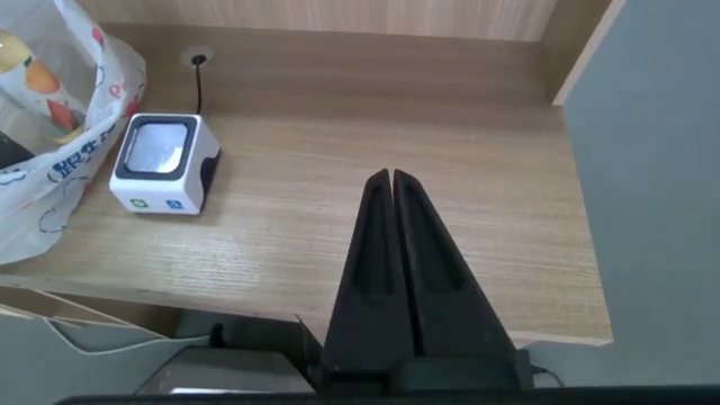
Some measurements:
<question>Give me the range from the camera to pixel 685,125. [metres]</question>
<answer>Maybe 1.458 m.</answer>
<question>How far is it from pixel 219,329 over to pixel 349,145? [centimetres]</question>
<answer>It's about 83.0 cm.</answer>
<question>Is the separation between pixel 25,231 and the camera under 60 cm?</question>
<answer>yes</answer>
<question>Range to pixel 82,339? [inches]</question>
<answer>I'd estimate 42.6 in.</answer>
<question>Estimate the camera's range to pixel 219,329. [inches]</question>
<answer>42.6 in from the camera.</answer>
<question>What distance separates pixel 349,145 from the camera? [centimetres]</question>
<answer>51.5 cm or so.</answer>
